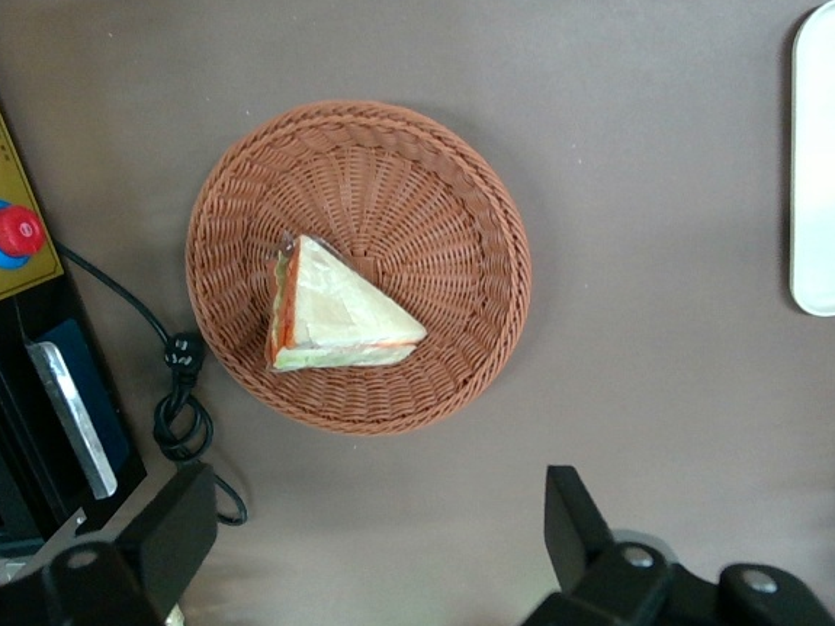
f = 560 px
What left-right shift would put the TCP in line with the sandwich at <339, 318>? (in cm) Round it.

left: 6

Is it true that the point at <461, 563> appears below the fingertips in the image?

yes

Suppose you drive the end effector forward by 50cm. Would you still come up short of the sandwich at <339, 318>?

no

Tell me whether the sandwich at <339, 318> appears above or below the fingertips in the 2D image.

above

